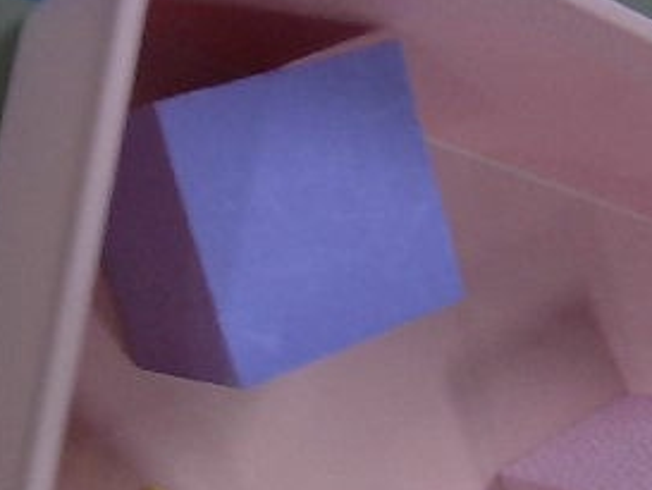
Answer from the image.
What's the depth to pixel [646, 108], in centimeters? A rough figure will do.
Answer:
27
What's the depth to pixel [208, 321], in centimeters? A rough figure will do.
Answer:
23
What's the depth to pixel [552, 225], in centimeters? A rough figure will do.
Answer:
35
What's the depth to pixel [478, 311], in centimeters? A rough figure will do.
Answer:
34
